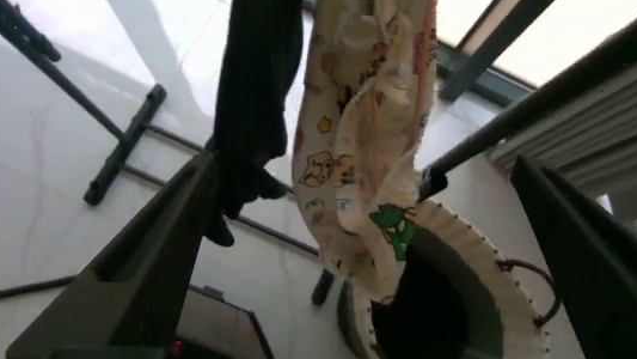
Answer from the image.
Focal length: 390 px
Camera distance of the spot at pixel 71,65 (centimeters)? 130.0 cm
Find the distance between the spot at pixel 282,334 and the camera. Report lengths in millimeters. 1164 mm
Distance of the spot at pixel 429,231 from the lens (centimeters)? 101.2 cm
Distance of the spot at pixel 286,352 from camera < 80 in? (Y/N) Y
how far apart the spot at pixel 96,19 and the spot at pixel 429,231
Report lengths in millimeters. 1317 mm
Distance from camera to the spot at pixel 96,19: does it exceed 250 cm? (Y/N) N
